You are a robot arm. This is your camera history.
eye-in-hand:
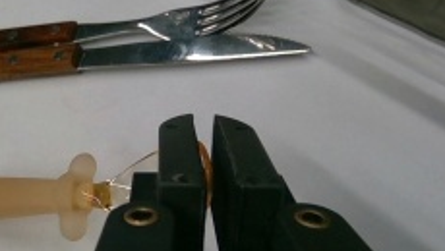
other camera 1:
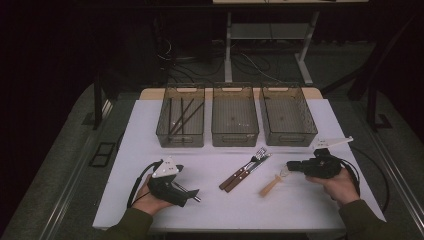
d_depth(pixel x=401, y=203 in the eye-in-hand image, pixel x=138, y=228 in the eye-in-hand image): 79 millimeters.
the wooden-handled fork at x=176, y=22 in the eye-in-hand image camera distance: 200 millimeters.
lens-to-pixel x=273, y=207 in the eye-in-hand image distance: 77 millimeters.
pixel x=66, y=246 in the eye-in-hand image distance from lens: 156 millimeters.
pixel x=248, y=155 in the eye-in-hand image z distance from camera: 87 millimeters.
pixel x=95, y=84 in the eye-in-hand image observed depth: 195 millimeters.
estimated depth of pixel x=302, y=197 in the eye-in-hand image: 151 millimeters.
